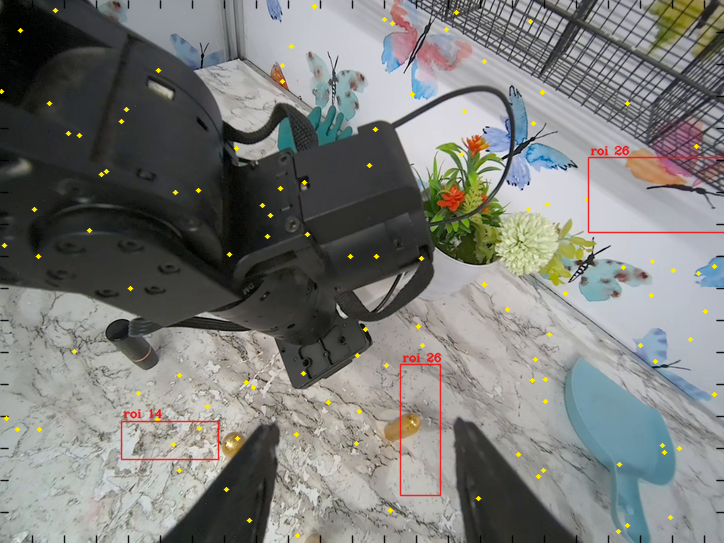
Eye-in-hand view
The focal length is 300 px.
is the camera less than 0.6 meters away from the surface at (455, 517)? yes
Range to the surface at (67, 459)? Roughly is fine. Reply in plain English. Judging by eye, the surface at (67, 459) is 0.26 meters from the camera.
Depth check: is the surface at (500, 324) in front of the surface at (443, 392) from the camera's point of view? no
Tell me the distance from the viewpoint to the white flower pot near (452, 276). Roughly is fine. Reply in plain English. The photo places the white flower pot near (452, 276) at a depth of 0.37 meters.
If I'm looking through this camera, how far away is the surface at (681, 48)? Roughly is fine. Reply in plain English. From the viewpoint of this photo, the surface at (681, 48) is 0.32 meters away.
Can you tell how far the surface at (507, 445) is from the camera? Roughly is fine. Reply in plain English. The surface at (507, 445) has a depth from the camera of 0.37 meters.
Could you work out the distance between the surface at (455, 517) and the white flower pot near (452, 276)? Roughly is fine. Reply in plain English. Measured in 3D, the distance from the surface at (455, 517) to the white flower pot near (452, 276) is 0.24 meters.
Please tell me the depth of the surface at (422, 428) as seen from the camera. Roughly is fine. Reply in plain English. The scene depth at the surface at (422, 428) is 0.36 meters.
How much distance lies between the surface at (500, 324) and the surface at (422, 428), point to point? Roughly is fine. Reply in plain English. As the crow flies, the surface at (500, 324) to the surface at (422, 428) is 0.20 meters.
